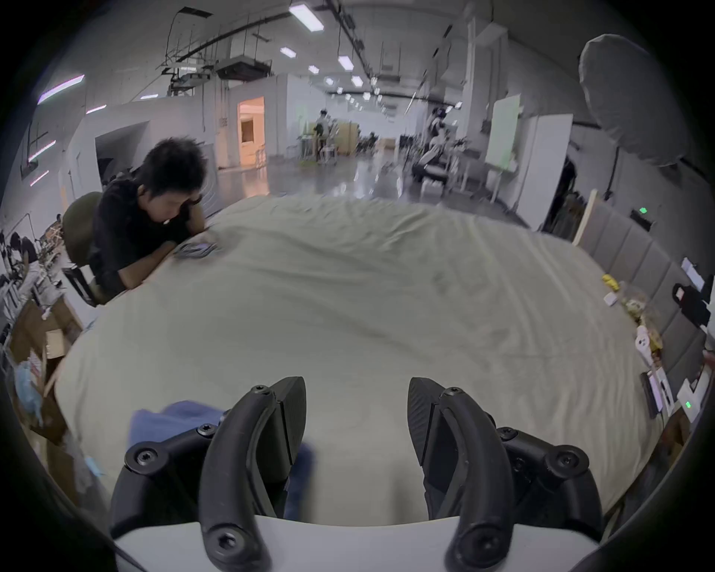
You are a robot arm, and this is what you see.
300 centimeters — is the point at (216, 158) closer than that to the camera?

nope

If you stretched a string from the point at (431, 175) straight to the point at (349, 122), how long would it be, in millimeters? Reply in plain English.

Between the point at (431, 175) and the point at (349, 122), the distance is 3854 millimeters.

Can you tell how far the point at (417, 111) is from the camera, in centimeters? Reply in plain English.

The camera sees the point at (417, 111) at a depth of 471.1 centimeters.

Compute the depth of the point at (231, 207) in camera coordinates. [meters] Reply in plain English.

The point at (231, 207) has a depth from the camera of 0.813 meters.

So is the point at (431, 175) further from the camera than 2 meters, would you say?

yep

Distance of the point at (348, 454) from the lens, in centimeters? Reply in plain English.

The camera is separated from the point at (348, 454) by 19.2 centimeters.

